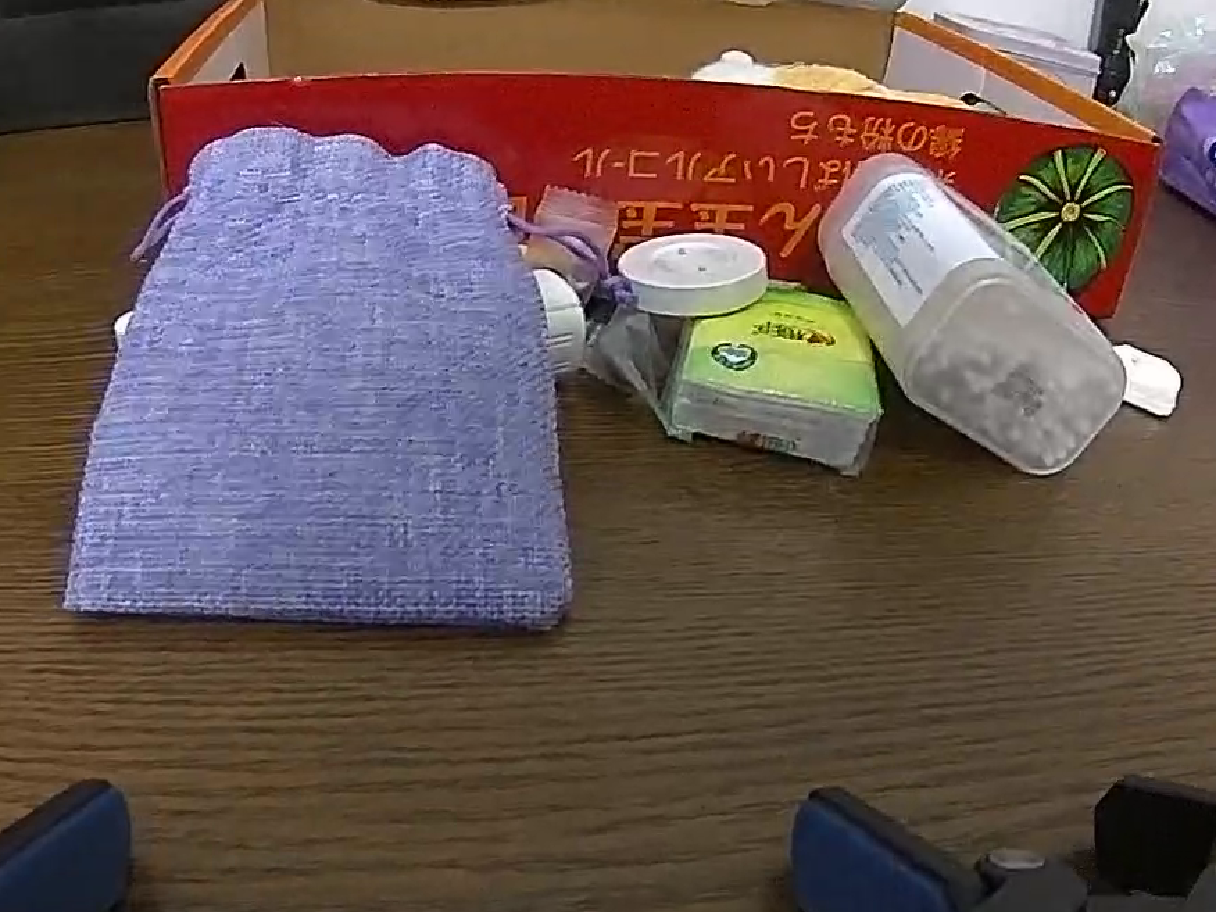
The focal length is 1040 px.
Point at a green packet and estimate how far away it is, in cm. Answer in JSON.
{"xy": [771, 369], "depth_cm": 23.7}
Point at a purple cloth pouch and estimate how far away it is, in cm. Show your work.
Location: (322, 404)
Endpoints: (110, 368), (555, 386)
Apparent size = sqrt((555 - 110)^2 + (386 - 368)^2) = 445 px
True size ≈ 9.6 cm
Distance from the camera = focal length * true size / apparent size = 1040 * 9.6 / 445 = 22.4 cm
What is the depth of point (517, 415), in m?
0.211
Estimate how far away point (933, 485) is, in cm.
23.6
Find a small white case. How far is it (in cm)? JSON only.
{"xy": [1147, 378], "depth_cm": 27.2}
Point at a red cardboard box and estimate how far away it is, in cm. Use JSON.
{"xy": [655, 135], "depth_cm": 27.5}
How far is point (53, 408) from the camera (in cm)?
26.1
